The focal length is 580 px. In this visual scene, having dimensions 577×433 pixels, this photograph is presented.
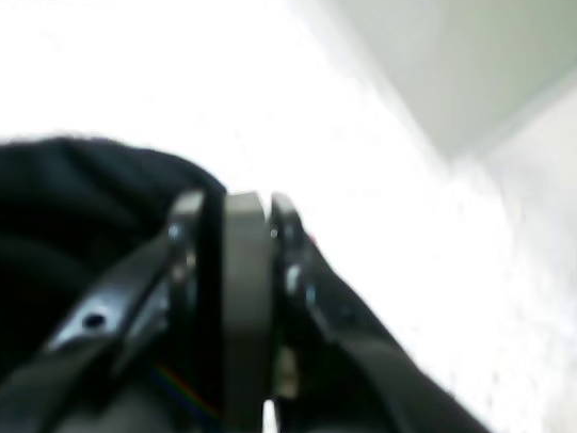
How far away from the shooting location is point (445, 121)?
2.015 feet

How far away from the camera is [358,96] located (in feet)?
1.90

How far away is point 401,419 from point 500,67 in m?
0.55

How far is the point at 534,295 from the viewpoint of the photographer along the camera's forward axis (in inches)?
22.62

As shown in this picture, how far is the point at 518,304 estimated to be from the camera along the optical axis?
1.828ft

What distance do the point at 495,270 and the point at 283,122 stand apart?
0.802ft

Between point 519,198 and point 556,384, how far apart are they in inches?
8.02

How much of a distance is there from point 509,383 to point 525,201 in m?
0.23

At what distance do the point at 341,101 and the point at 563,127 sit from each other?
0.37 meters

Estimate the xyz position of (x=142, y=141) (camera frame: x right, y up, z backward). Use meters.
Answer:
(-0.105, 0.053, -0.412)

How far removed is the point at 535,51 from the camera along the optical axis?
1.787 ft

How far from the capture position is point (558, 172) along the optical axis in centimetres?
71.4

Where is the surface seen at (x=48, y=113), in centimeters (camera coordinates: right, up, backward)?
(-16.1, 6.8, -37.9)

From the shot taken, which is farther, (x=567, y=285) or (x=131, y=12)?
(x=567, y=285)

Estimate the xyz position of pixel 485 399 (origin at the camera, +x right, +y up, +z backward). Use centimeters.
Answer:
(15.7, -14.8, -47.3)

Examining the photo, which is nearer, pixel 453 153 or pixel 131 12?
pixel 131 12

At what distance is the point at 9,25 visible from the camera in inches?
15.65

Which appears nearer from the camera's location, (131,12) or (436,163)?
(131,12)

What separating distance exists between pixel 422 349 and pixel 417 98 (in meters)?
0.28

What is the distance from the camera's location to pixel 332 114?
1.789ft

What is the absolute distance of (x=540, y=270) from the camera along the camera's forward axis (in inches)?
23.56
